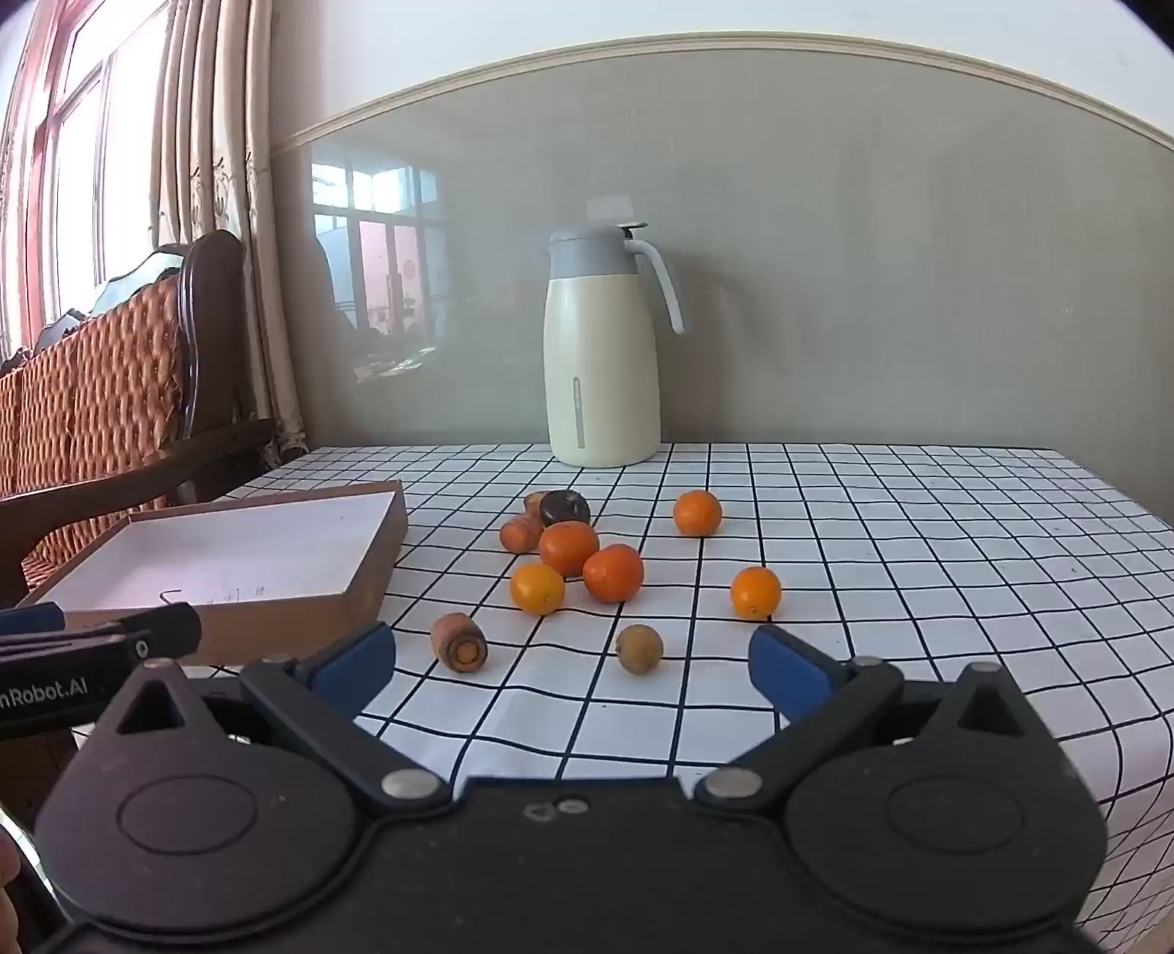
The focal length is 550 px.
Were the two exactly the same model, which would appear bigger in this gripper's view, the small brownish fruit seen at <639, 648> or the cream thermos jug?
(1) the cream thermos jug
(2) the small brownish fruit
2
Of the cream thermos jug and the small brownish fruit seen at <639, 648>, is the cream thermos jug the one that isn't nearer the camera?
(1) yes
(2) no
1
